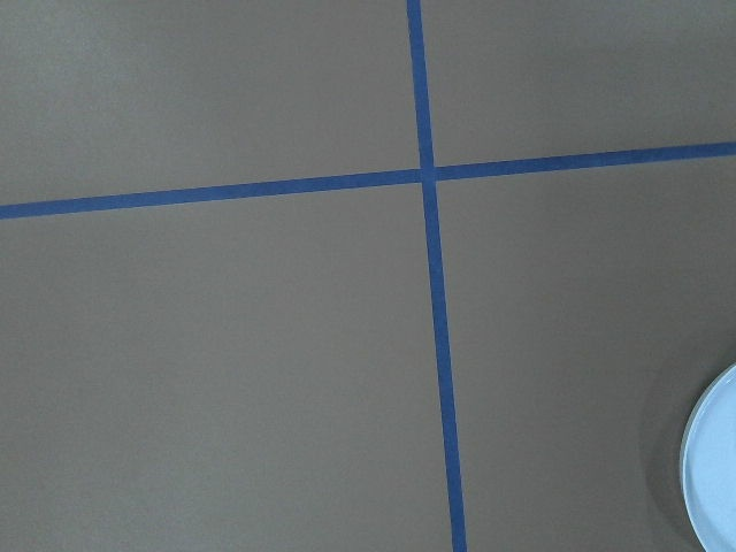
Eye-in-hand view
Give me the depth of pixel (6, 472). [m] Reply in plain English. About 0.386 m.
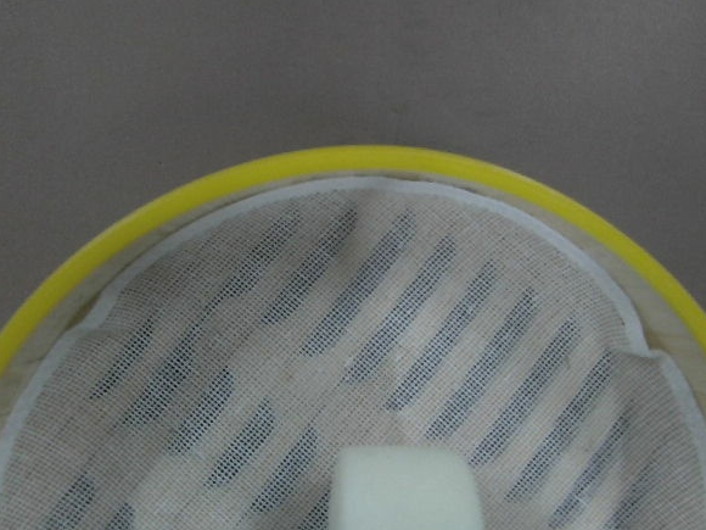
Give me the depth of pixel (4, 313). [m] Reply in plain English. About 0.194 m.
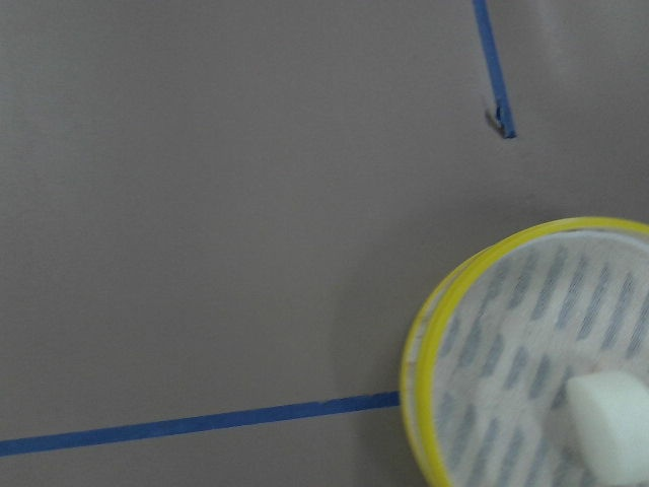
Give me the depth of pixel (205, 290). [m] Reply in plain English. About 0.335 m.
